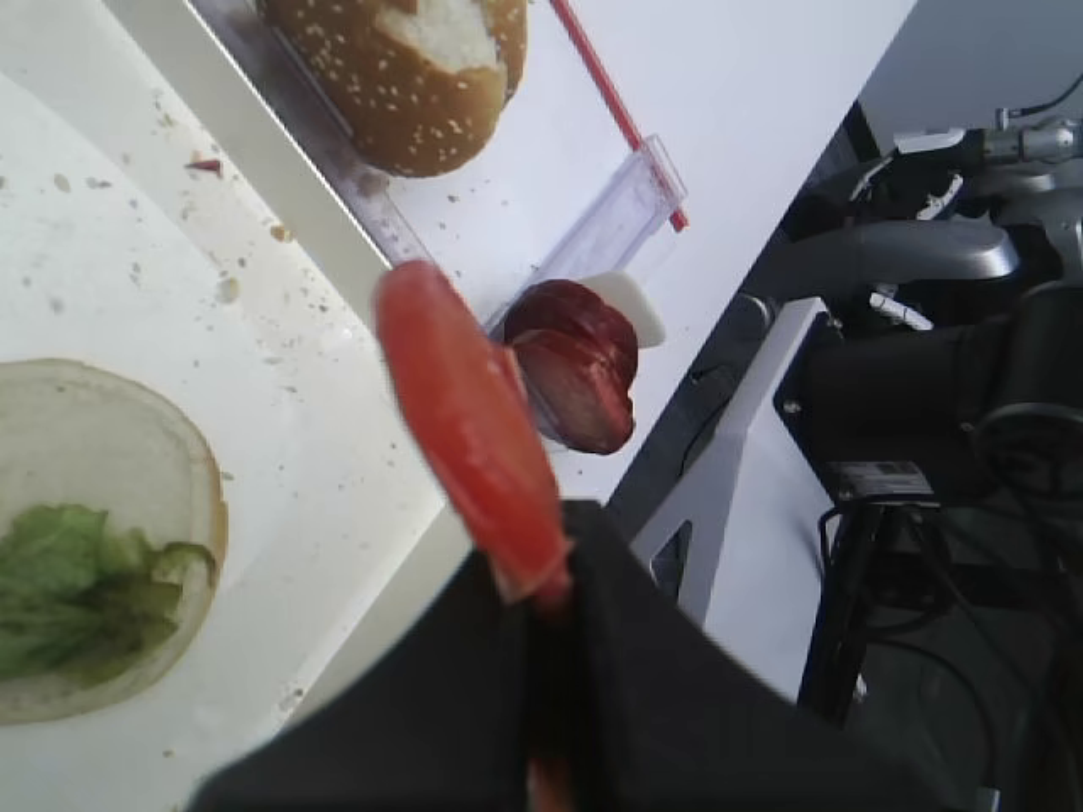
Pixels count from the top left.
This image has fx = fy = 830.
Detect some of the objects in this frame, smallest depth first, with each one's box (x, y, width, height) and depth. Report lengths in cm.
green lettuce: [0, 504, 213, 183]; 20.6 cm
sesame bun: [261, 0, 265, 178]; 24.4 cm
white tray: [0, 0, 443, 812]; 24.5 cm
red stick: [552, 0, 137, 232]; 40.3 cm
clear plastic holder: [188, 0, 497, 347]; 41.9 cm

